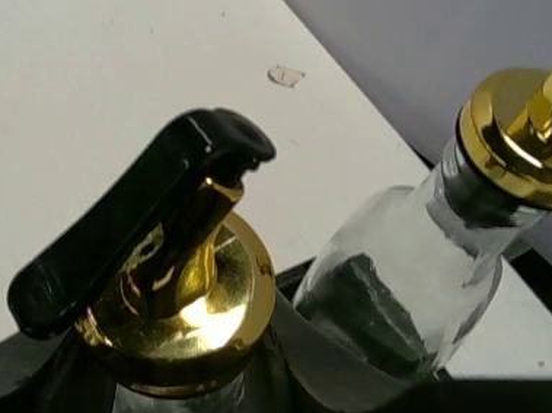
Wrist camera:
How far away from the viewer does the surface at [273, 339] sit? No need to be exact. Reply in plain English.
Judging by eye, the surface at [273, 339] is 10 cm from the camera.
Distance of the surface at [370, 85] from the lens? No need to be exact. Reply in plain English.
The surface at [370, 85] has a depth from the camera of 51 cm.
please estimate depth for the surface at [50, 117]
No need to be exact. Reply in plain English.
The z-distance from the camera to the surface at [50, 117] is 43 cm.
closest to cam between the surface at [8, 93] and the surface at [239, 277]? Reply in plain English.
In the comparison between the surface at [8, 93] and the surface at [239, 277], the closer to the camera is the surface at [239, 277].
